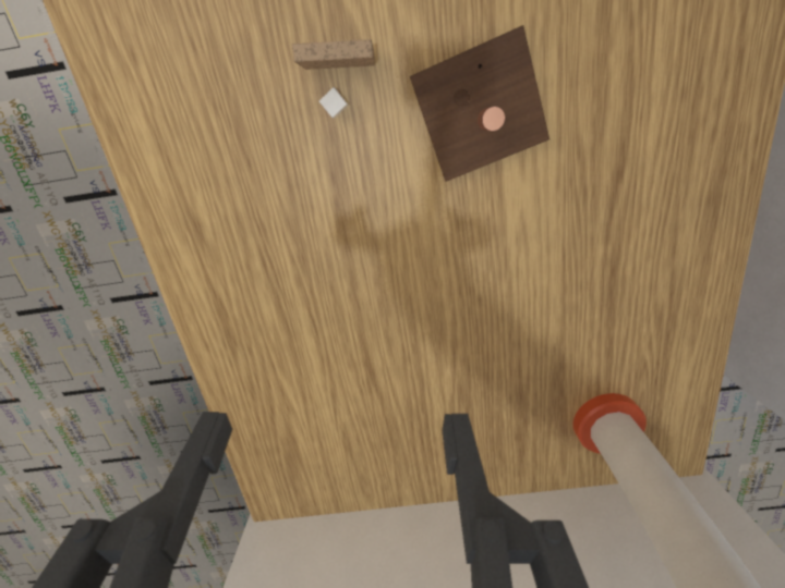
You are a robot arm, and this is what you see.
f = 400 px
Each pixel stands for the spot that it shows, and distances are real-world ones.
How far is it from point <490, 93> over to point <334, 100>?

15 centimeters

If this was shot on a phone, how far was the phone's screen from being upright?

67°

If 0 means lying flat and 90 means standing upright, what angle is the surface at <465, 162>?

0°

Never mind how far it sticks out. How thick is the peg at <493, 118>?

2 centimeters

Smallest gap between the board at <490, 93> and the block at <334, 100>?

6 centimeters

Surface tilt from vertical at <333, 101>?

90°

